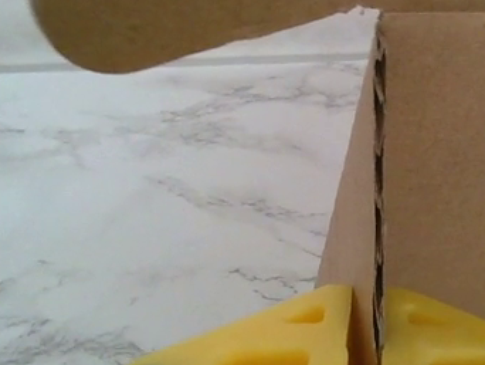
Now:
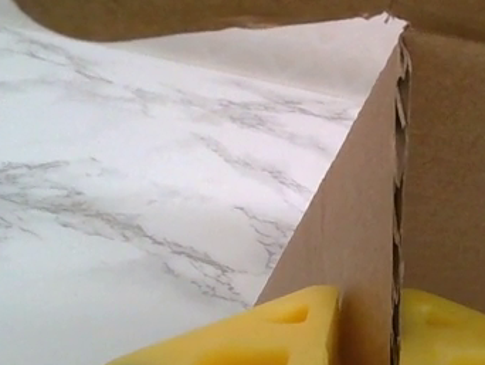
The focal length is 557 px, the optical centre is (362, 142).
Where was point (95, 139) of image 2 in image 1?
[35, 230]
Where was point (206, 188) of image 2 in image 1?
[188, 255]
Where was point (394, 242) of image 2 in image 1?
moved
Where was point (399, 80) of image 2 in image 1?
moved
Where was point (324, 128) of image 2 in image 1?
[289, 116]
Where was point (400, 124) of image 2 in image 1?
moved
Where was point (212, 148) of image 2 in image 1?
[175, 192]
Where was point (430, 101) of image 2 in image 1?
moved
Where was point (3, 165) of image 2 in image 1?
out of view
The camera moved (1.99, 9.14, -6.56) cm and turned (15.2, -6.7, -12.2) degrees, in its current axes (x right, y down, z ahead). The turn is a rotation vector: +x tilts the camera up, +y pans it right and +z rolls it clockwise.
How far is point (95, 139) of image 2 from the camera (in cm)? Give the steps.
Same point in image 1: (35, 230)
Lens distortion: small
Corrected for the turn = (35, 230) rotated by (-15.2, 6.7, 12.2) degrees = (74, 313)
Shift in y = 313 - 139 = 174 px
Pixels from centre = 313 - 142 = 171 px
Depth = (focal length * move down - pixels from centre * move ahead) / shift = (557 * 9.14 - 171 * (-6.56)) / 174 = (5090.98 - (-1121.76)) / 174 = 6212.74 / 174 = 35.7 cm
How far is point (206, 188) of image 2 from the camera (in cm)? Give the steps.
Same point in image 1: (188, 255)
Lens distortion: small
Corrected for the turn = (188, 255) rotated by (-15.2, 6.7, 12.2) degrees = (209, 378)
Shift in y = 378 - 188 = 190 px
Pixels from centre = 378 - 142 = 236 px
Depth = (focal length * move down - pixels from centre * move ahead) / shift = (557 * 9.14 - 236 * (-6.56)) / 190 = (5090.98 - (-1548.16)) / 190 = 6639.14 / 190 = 34.9 cm
